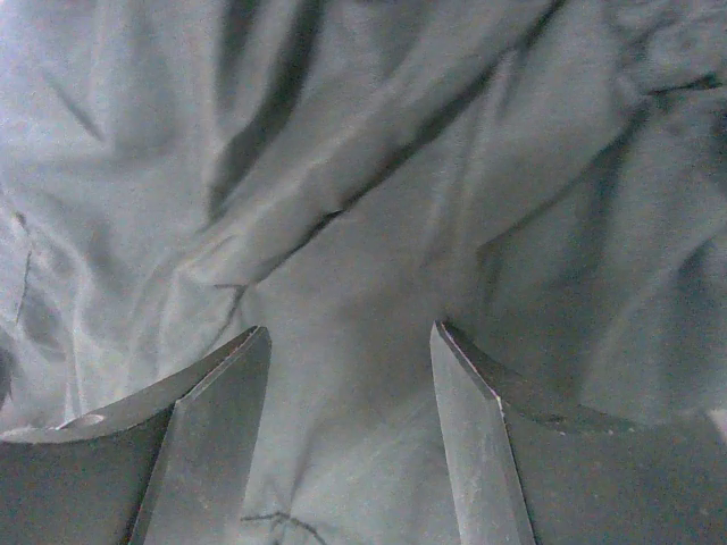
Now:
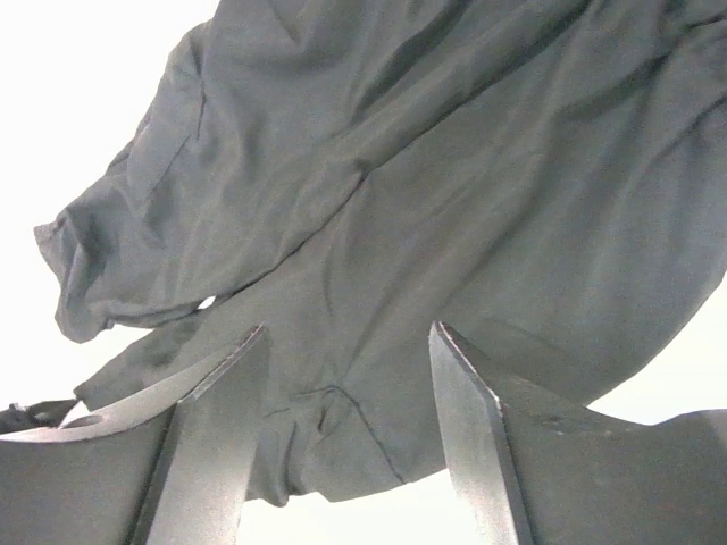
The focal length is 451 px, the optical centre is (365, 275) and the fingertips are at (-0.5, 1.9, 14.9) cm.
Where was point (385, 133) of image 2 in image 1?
[247, 247]
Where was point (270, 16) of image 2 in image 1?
[56, 104]
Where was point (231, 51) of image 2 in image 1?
[24, 155]
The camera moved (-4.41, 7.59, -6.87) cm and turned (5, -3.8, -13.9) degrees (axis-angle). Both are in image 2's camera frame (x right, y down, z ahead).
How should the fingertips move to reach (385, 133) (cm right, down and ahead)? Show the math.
Same point in image 1: (247, 247)
Lens distortion: small
Corrected for the turn = (247, 247) rotated by (-5, 3.8, 13.9) degrees = (284, 263)
Parallax in y = 263 - 133 = 130 px
Pixels from centre = 263 - 275 = -12 px
Depth = (focal length · move down - pixels from centre · move ahead) / parallax = (451 · 7.59 - (-12) · (-6.87)) / 130 = (3423.09 - 82.44) / 130 = 3340.65 / 130 = 25.7 cm
Right of the camera = (x - centre x) · depth / focal length = (385 - 365) · 25.7 / 451 = 1.1 cm
Down from the camera = (y - centre y) · depth / focal length = (133 - 275) · 25.7 / 451 = -8.1 cm
From the fingertips = (right, down, depth) - fingertips = (1.1, -8.1, 25.7) - (-0.5, 1.9, 14.9) = (1.6, -10.0, 10.8) cm
If I closed now, would that point be between the fingertips? no
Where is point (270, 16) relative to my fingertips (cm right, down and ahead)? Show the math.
Same point in image 1: (56, 104)
Lens distortion: small
Corrected for the turn = (56, 104) rotated by (-5, 3.8, 13.9) degrees = (148, 93)
Parallax in x = 148 - 270 = -122 px
Pixels from centre = 148 - 365 = -217 px
Depth = (focal length · move right - pixels from centre · move ahead) / parallax = (451 · (-4.41) - (-217) · (-6.87)) / (-122) = (-1988.91 - 1490.79) / (-122) = -3479.7 / (-122) = 28.5 cm
Right of the camera ≈ -6.1 cm
Down from the camera ≈ -16.6 cm
From the fingertips = (right, down, depth) - fingertips = (-6.1, -16.6, 28.5) - (-0.5, 1.9, 14.9) = (-5.6, -18.5, 13.6) cm
If I closed now, would that point be between the fingertips? no
